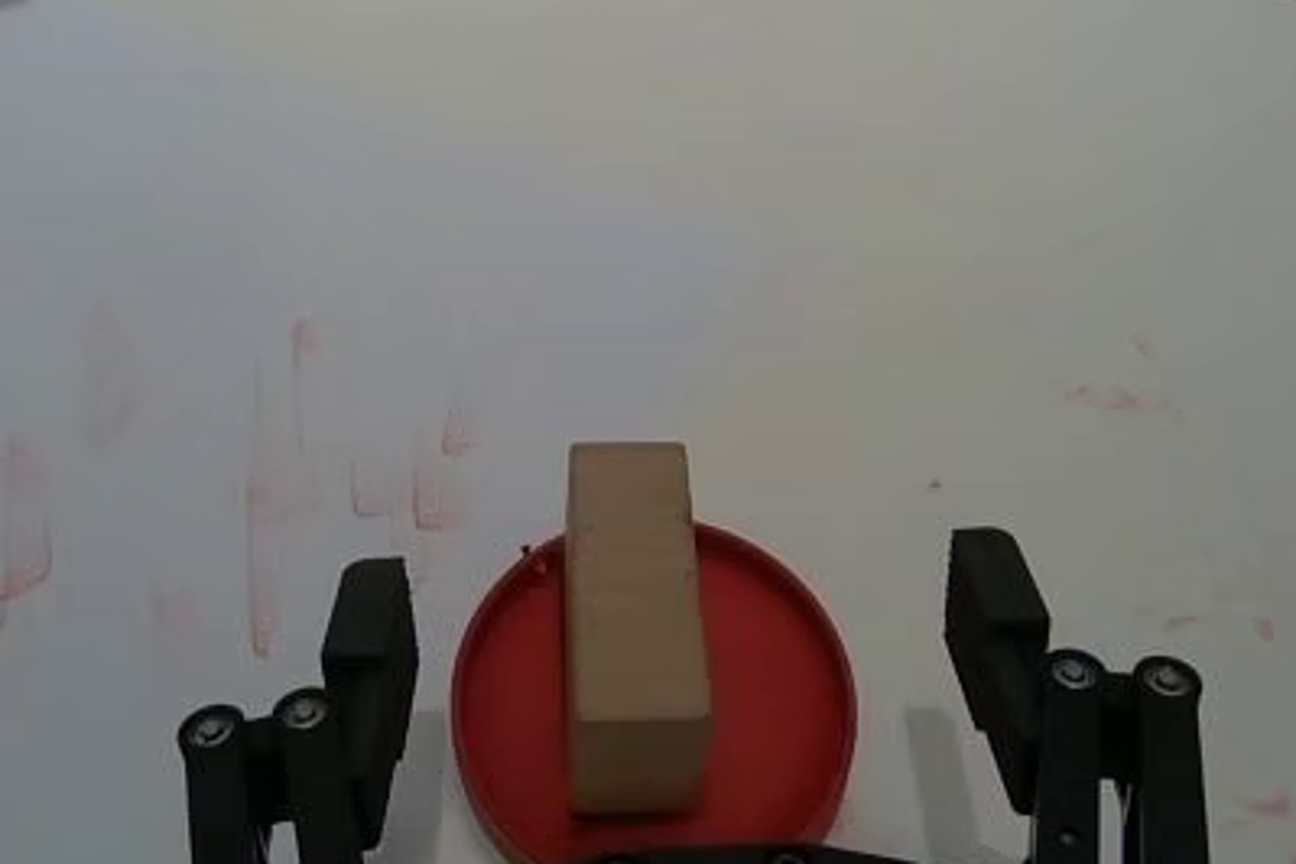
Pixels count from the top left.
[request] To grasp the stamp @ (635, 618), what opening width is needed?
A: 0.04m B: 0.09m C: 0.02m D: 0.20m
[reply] C
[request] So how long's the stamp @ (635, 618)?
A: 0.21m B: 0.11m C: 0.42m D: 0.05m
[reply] D
